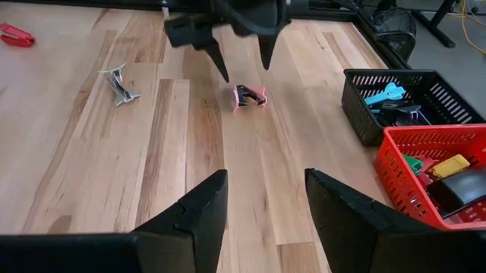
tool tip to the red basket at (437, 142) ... 11.4 inches.
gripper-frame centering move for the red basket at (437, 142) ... Right: 8.7 inches, then down: 2.2 inches.
